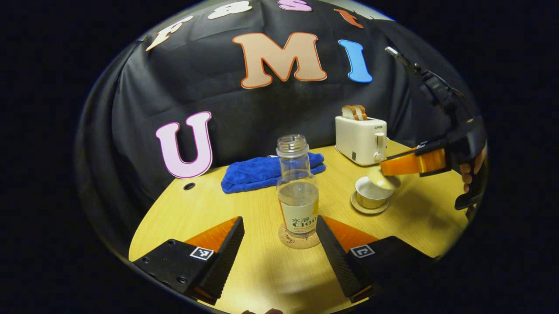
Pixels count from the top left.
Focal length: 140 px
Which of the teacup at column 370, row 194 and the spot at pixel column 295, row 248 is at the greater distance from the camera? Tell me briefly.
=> That's the teacup at column 370, row 194.
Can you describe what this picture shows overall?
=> A fisheye view looks over a light wooden table in front of a dark cloth hung with colourful letters. Several household items are set out on the table, and gripper jaws reach in at the bottom. Another gripper device comes in from the right, over a small cup.
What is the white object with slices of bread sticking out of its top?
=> A toaster
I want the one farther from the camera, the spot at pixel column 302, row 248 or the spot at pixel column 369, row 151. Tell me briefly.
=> The spot at pixel column 369, row 151.
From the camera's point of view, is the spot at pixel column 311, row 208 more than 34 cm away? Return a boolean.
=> false
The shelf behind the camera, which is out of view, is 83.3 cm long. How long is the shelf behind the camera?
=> 83.3 cm
